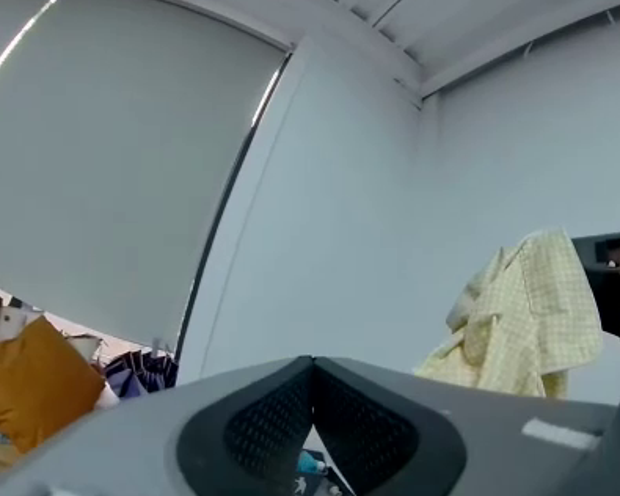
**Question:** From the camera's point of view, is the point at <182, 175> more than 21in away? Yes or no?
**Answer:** Yes

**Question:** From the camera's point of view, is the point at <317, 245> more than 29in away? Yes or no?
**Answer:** Yes

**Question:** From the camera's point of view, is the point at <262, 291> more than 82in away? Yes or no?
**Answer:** No

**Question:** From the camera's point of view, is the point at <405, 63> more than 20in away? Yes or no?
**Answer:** Yes

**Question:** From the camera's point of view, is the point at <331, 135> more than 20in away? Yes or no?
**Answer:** Yes

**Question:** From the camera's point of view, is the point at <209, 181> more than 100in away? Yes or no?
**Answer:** No

